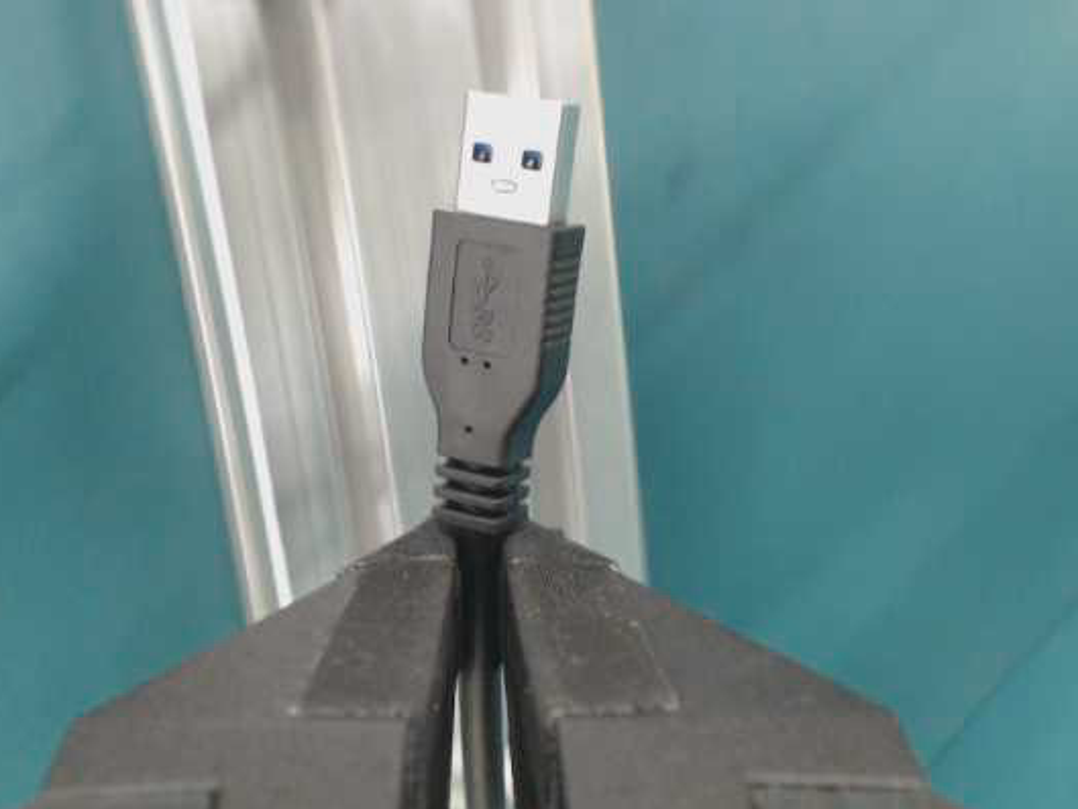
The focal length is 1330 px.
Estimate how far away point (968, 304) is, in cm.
26.4
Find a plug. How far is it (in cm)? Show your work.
Position in the image: (504, 255)
Edge pixels: (475, 529), (522, 99)
Size in pixels = sqrt((522 - 475)^2 + (529 - 99)^2) = 433 px
Real size: about 4.2 cm
Depth = focal length * real size / size in pixels = 1330 * 4.2 / 433 = 12.9 cm
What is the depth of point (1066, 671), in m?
0.30
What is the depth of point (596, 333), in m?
0.20
